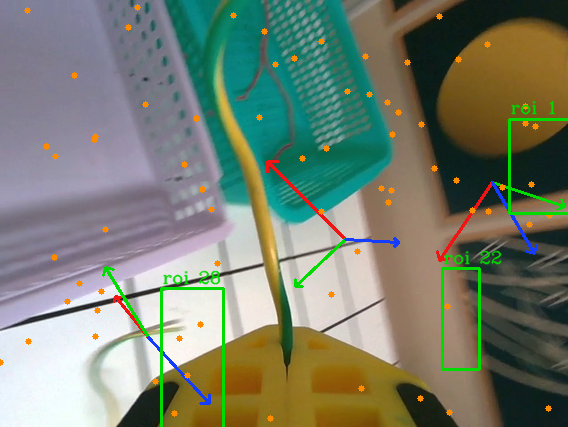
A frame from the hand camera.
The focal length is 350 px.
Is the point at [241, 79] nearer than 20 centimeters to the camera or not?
no
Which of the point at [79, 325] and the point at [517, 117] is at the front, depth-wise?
The point at [79, 325] sits closer.
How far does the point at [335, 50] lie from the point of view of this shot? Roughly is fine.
The depth is 45 centimeters.
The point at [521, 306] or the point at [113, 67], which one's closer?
Closer: the point at [113, 67]
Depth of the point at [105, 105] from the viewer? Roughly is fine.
That's 30 centimeters.
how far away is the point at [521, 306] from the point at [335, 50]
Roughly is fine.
44 centimeters or so.
